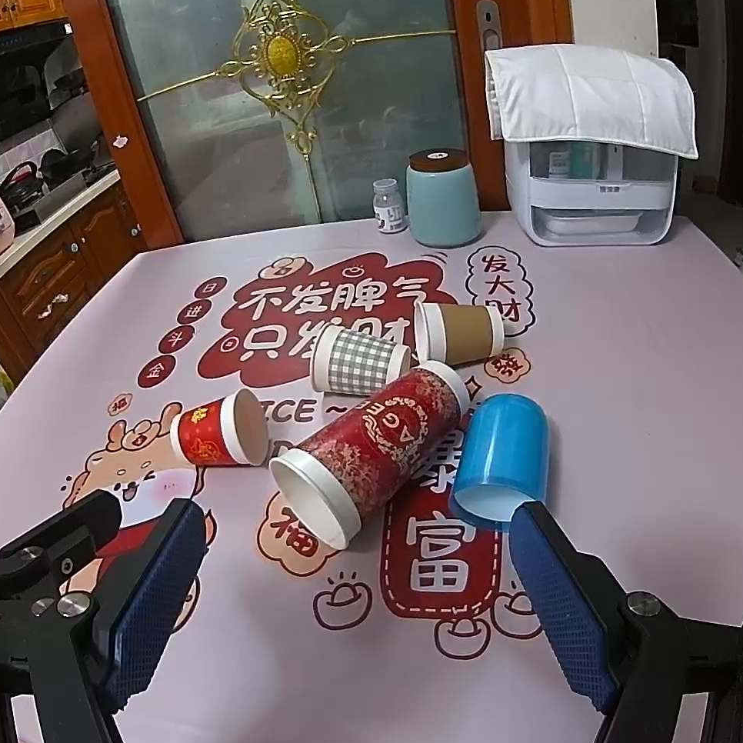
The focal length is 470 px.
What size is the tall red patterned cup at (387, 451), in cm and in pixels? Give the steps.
Actual span ≈ 18.0 cm
Endpoints: (294, 512), (469, 399)
Apparent span = √((469 - 294)² + (512 - 399)²) = 208 px
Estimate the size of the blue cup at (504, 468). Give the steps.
Actual span ≈ 11.2 cm
Endpoints: (490, 529), (522, 395)
Apparent span = √((522 - 490)² + (529 - 395)²) = 138 px
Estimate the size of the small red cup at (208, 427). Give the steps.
Actual span ≈ 9.5 cm
Endpoints: (170, 429), (266, 426)
Apparent span = √((266 - 170)² + (429 - 426)²) = 96 px
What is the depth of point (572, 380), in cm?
45.7
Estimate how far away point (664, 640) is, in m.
0.07
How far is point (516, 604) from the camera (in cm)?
30.6
